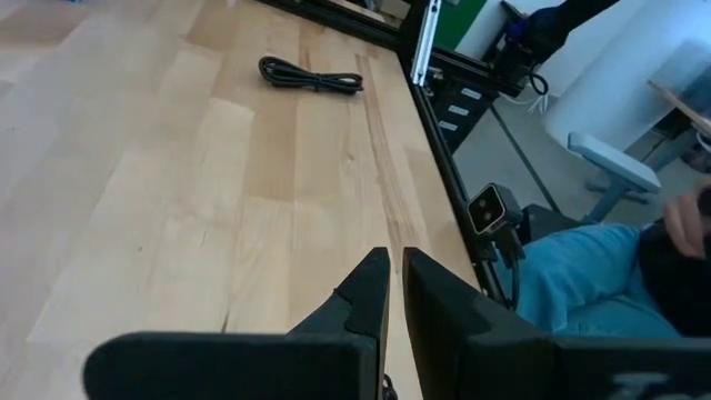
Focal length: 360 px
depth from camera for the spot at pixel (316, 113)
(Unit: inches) 17.3 in
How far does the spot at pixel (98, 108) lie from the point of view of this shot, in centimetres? 31.1 cm
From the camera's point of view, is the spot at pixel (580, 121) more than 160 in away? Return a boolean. false
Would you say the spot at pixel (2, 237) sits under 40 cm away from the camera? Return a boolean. true
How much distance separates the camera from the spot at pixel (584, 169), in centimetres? 310.2 cm
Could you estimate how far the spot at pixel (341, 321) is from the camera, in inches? 2.5 in
